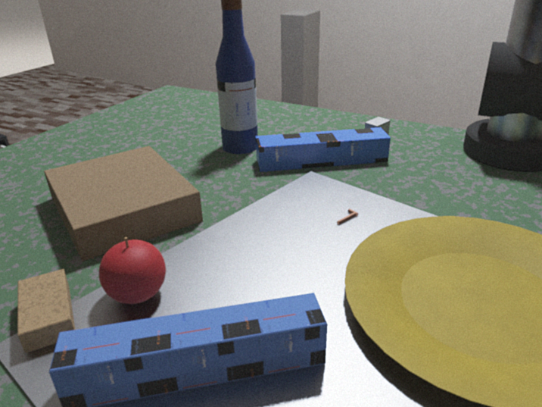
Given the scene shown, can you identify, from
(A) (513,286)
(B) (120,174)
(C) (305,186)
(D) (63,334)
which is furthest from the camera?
(C) (305,186)

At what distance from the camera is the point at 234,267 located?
0.484 m

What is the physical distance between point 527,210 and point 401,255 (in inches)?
8.38

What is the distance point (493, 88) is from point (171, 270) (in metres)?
0.500

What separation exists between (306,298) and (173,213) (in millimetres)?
229

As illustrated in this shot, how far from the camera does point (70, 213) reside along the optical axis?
511 mm

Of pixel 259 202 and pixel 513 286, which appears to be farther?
pixel 259 202

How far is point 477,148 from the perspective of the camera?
690 millimetres

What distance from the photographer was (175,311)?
429 millimetres

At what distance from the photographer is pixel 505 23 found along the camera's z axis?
7.692ft

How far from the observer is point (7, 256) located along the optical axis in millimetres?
516

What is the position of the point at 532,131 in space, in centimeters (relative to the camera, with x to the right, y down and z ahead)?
(37.7, -10.4, 66.0)

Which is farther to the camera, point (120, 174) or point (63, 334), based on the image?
point (120, 174)

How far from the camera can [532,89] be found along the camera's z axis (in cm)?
62.1

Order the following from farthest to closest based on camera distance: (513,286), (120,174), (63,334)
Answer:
(120,174) → (513,286) → (63,334)

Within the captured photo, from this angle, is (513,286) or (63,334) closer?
(63,334)

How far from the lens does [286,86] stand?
8.272 feet

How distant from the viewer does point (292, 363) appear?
362 millimetres

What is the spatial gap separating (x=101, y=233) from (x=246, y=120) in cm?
30.7

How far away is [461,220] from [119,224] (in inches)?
15.10

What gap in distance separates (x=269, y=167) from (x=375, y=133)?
0.555ft

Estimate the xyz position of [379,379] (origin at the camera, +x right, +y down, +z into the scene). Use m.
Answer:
(0.084, 0.136, 0.357)

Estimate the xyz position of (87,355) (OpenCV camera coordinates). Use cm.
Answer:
(-13.0, 10.7, 32.9)
